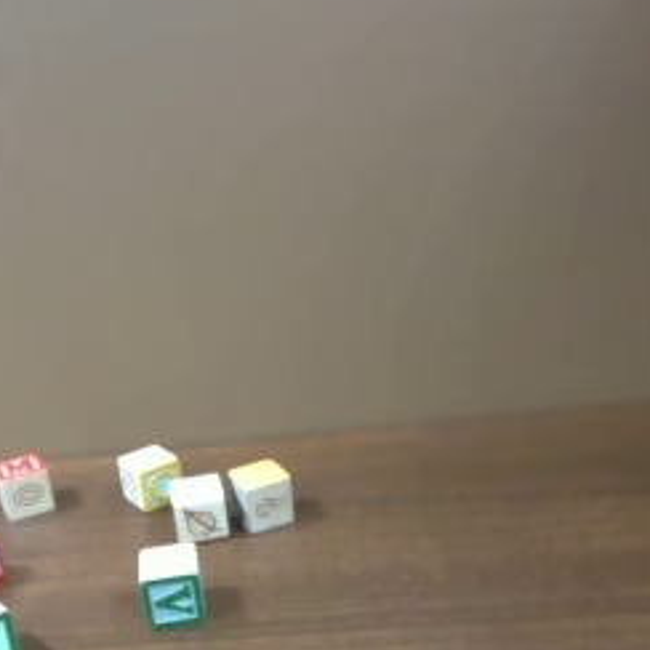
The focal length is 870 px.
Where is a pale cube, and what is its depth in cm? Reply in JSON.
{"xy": [259, 480], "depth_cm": 51.5}
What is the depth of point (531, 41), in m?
0.536
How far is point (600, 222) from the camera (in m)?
0.587
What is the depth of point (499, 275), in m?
0.600
